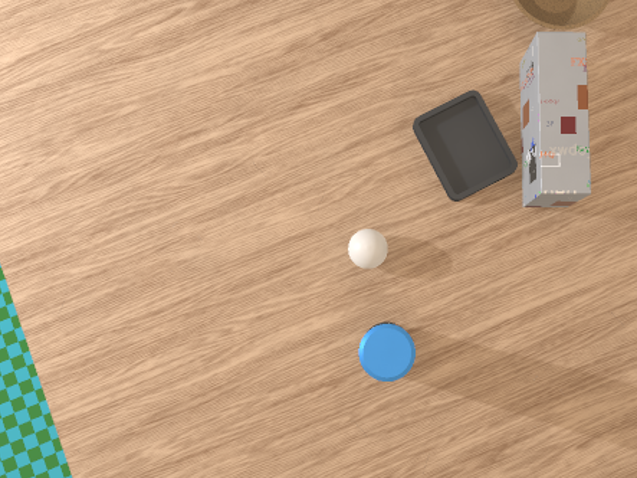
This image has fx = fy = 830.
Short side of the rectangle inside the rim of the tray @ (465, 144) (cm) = 7.2
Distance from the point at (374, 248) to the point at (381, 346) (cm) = 13.5
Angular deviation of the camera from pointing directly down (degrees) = 7
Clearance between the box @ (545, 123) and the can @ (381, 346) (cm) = 18.8
